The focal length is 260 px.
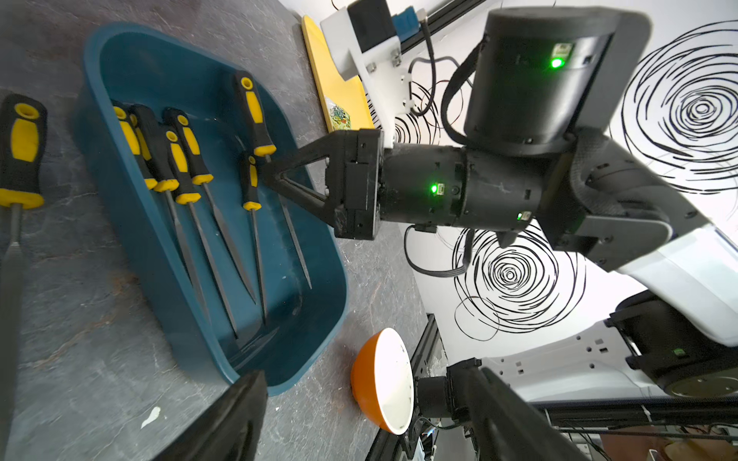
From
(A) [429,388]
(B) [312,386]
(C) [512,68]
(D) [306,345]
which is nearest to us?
(C) [512,68]

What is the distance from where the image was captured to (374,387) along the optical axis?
303 millimetres

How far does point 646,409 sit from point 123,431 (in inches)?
36.86

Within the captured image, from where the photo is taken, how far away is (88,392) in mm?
144

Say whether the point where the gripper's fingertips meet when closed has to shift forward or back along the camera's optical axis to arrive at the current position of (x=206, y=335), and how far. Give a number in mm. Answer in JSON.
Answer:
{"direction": "forward", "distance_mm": 49}

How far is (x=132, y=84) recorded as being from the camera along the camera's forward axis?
7.29 inches

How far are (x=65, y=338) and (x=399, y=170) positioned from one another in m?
0.21

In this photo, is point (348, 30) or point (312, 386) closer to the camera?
point (348, 30)

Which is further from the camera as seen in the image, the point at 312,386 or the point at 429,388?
the point at 429,388

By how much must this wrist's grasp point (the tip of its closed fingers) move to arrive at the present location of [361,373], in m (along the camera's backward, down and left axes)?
(-0.230, 0.116, 0.007)

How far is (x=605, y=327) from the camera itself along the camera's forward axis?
32.3 cm

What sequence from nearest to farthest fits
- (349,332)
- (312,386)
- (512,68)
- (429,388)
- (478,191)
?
(512,68) < (478,191) < (312,386) < (349,332) < (429,388)

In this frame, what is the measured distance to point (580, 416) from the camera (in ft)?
2.10

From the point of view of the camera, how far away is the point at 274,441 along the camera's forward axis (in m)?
0.23

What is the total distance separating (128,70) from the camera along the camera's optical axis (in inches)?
6.81

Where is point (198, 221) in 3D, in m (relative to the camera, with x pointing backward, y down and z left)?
(-0.218, -0.010, 0.143)

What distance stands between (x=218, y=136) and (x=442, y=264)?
65.5cm

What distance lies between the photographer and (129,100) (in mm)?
193

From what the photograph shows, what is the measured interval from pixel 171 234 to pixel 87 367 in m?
0.09

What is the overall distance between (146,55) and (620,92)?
0.922 ft

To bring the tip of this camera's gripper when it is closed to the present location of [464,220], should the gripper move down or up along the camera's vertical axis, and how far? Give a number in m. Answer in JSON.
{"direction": "up", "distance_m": 0.059}

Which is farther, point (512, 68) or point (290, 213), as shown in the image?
point (290, 213)

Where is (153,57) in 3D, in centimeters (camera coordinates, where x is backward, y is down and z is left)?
(-17.6, -11.3, 14.6)

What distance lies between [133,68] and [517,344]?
0.88 m

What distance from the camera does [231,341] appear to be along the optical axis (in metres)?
0.22

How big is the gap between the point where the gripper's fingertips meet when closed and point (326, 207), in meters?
0.12

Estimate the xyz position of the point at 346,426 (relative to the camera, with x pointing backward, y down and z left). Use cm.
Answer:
(-31.6, 22.2, 2.5)
